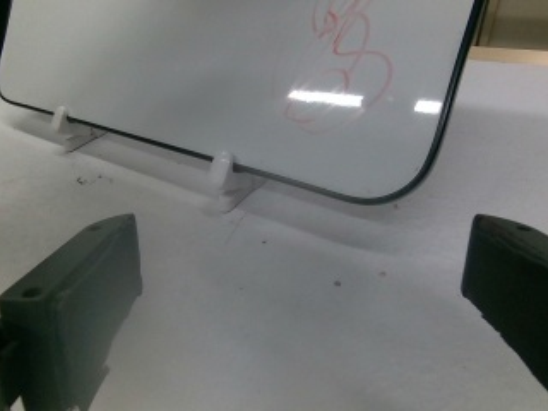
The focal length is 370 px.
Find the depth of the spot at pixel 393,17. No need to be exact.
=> ~17 cm.
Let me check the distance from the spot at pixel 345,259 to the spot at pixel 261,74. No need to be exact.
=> ~11 cm.
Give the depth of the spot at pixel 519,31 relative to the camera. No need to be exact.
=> ~119 cm.
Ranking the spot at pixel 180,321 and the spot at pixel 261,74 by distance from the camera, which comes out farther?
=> The spot at pixel 261,74.
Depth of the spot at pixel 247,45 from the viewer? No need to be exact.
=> ~21 cm.
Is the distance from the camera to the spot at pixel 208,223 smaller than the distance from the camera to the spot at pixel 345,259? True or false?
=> False.
